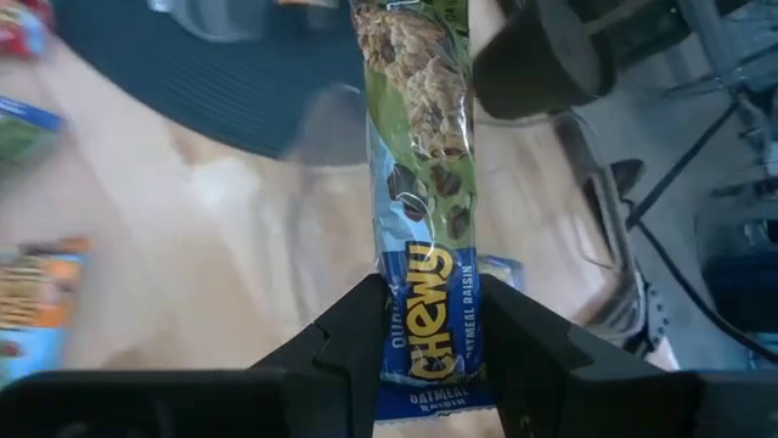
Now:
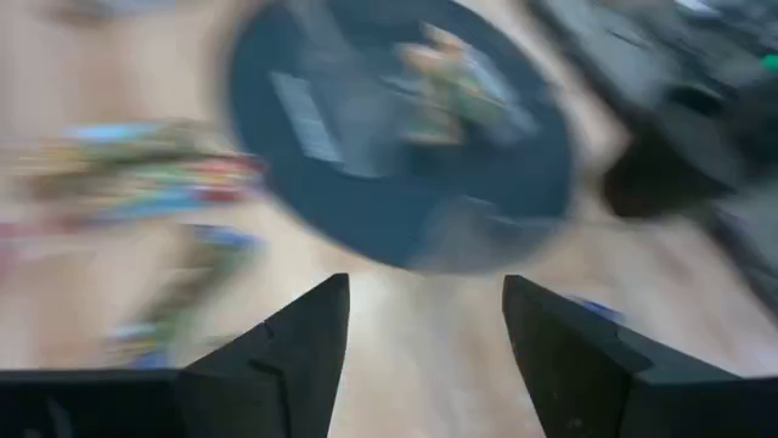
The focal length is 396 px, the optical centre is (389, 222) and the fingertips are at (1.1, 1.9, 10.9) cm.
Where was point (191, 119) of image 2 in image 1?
out of view
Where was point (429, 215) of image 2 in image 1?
[303, 100]
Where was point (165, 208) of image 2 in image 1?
out of view
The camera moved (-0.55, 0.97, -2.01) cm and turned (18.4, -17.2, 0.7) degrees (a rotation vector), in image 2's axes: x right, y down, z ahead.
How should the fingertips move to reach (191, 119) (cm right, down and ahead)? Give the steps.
Match in image 1: out of view, so can't triangulate
Depth by eye: about 29.5 cm
Right of the camera: about -14.9 cm
Down from the camera: about -7.7 cm
Offset = (right, down, depth) - fingertips = (-14.9, -7.7, 29.5) - (1.1, 1.9, 10.9) = (-16.0, -9.6, 18.6) cm
Between the fingers? no
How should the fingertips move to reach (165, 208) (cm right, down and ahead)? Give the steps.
Match in image 1: out of view, so can't triangulate
Depth by eye: about 26.4 cm
Right of the camera: about -15.1 cm
Down from the camera: about -0.9 cm
Offset = (right, down, depth) - fingertips = (-15.1, -0.9, 26.4) - (1.1, 1.9, 10.9) = (-16.2, -2.8, 15.5) cm
Between the fingers? no
